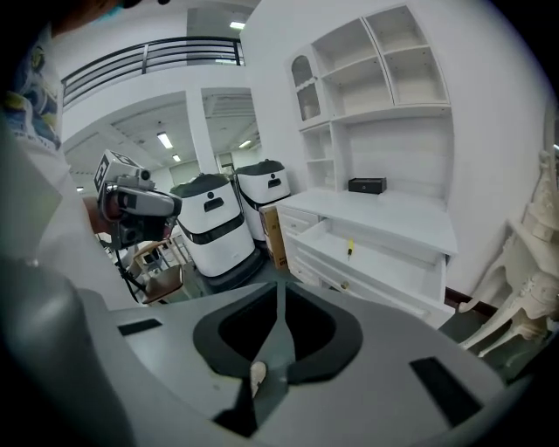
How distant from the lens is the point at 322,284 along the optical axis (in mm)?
881

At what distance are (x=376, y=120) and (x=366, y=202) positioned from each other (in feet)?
1.894

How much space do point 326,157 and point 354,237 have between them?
2.651 ft

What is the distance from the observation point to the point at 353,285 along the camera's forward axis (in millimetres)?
338

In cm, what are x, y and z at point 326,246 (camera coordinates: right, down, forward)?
(20.5, 12.2, 58.2)

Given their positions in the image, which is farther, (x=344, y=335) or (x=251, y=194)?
(x=251, y=194)

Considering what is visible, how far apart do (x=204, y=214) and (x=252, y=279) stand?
0.781 meters

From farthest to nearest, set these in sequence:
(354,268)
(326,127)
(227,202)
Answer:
(227,202), (326,127), (354,268)

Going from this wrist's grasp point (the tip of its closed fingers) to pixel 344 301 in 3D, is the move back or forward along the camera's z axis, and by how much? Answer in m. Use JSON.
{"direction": "back", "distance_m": 0.037}

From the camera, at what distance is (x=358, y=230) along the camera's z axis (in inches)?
22.57

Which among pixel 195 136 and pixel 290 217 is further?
pixel 195 136

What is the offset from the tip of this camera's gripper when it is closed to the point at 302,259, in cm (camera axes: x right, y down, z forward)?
(9.3, 10.9, 41.6)

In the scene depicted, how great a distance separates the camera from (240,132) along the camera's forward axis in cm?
395.3

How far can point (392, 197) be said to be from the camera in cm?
63.8

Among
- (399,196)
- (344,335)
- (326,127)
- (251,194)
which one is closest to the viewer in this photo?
(344,335)

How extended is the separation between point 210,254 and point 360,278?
103.6cm

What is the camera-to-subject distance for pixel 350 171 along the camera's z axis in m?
0.935

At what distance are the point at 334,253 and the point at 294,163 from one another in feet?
4.020

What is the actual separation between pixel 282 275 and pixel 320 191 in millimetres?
860

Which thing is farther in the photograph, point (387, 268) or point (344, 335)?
point (387, 268)

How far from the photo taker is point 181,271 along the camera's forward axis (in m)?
0.897

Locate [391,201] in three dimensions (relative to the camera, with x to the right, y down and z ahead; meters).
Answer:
(0.608, -0.105, 0.600)

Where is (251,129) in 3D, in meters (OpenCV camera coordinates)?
(-0.993, -2.951, 3.733)

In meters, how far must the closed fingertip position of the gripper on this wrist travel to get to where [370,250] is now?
0.555

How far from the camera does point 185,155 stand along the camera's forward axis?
3.951 meters

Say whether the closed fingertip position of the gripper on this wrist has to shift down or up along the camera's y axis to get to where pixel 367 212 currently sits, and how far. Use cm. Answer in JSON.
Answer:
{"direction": "up", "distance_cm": 8.9}

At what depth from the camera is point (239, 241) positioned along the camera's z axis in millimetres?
1146
